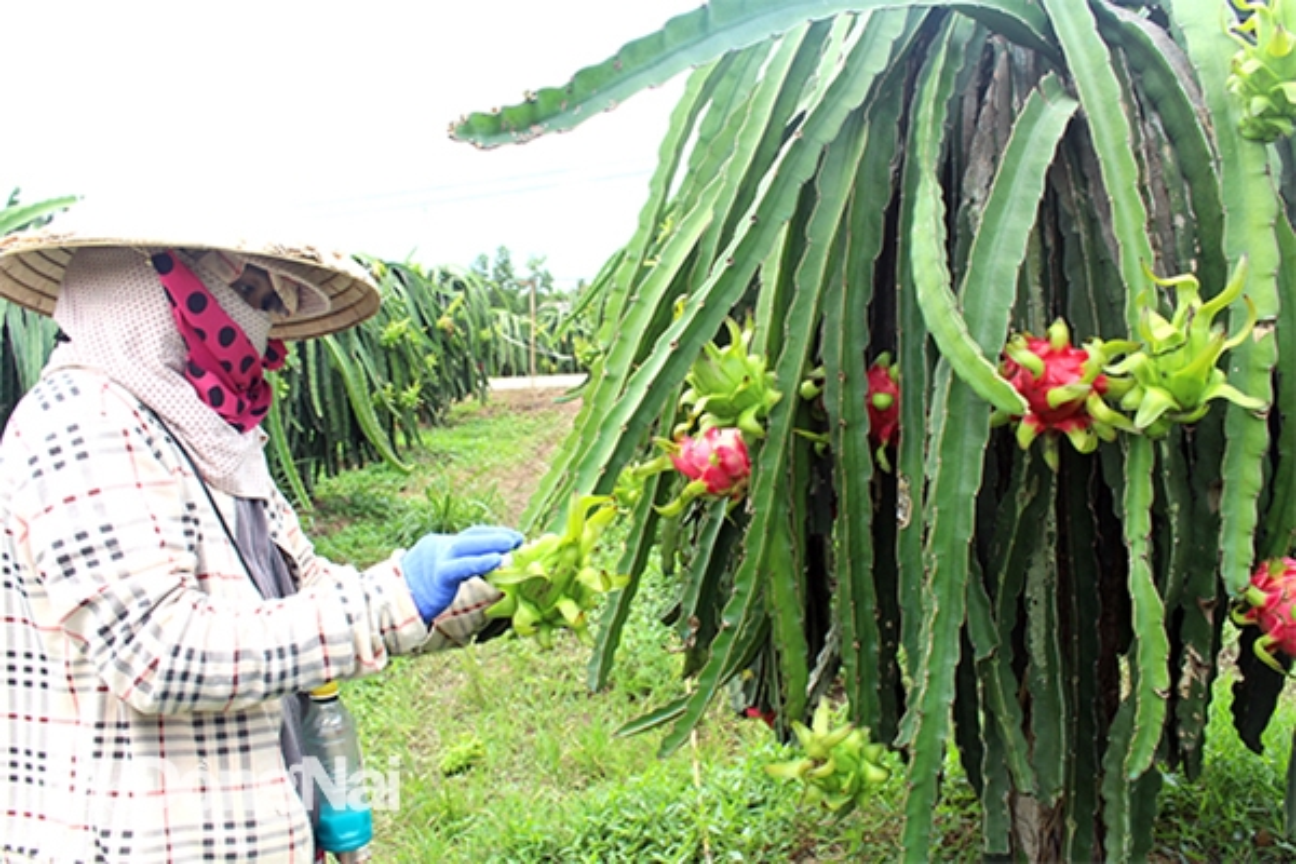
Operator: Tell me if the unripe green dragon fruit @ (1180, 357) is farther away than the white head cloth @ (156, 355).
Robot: Nope.
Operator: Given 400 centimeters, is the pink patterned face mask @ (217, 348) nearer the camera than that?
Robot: Yep.
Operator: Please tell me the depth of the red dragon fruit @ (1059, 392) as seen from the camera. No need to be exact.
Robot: 168 centimeters.
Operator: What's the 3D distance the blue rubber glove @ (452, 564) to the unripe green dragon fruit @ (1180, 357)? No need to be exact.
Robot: 74 centimeters.
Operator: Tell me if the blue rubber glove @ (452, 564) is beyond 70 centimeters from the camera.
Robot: Yep.
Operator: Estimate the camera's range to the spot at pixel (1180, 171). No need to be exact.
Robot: 184 centimeters.
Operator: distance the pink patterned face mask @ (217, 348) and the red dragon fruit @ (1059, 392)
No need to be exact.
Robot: 88 centimeters.
